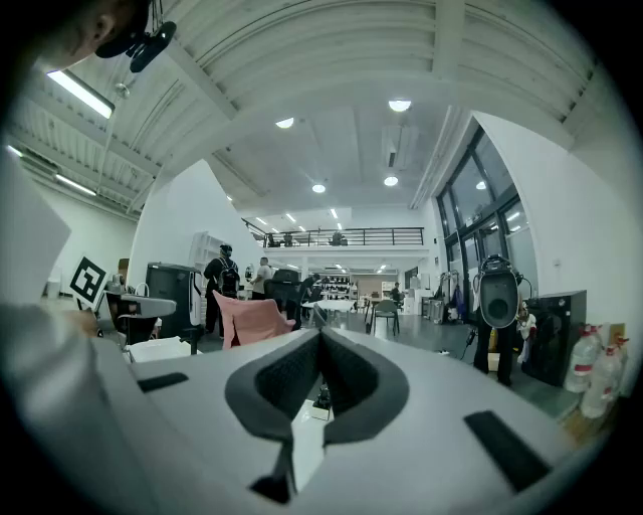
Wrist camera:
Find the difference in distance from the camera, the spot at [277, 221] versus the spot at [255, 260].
That's about 2.95 metres.
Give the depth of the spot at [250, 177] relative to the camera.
Roughly 6.14 metres.
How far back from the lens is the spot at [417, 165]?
It's 4.48 metres away.
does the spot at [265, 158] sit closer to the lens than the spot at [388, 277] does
Yes.
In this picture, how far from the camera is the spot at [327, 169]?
It's roughly 5.78 metres from the lens.
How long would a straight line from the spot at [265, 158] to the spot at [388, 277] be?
The distance is about 7.18 metres.
